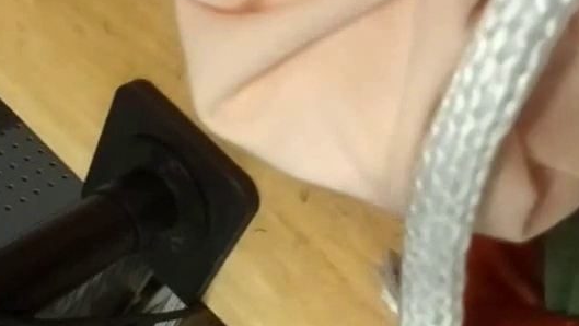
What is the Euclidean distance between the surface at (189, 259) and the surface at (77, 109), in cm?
Around 8.7 centimeters.
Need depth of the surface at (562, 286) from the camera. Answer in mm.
Approximately 187 millimeters.
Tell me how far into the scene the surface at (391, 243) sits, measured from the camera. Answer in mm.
I'd estimate 289 millimeters.
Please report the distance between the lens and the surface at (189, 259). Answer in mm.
The camera is 346 millimeters from the surface at (189, 259).
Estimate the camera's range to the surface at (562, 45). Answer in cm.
I'd estimate 14.3 centimeters.
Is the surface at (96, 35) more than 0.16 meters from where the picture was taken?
yep
